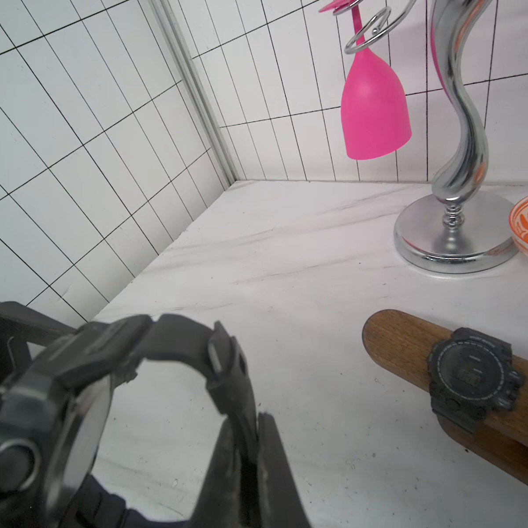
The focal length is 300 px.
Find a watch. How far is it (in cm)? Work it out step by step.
Pixel: (476, 381)
Opposite edges: (452, 422), (491, 336)
Size in the image = √((491 − 452)² + (422 − 336)²) = 94 px
Physical size ≈ 6.5 cm
Distance = focal length × physical size / size in the image = 300 × 6.5 / 94 = 20.7 cm
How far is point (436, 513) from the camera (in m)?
0.236
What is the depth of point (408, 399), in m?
0.300
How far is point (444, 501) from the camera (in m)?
0.239
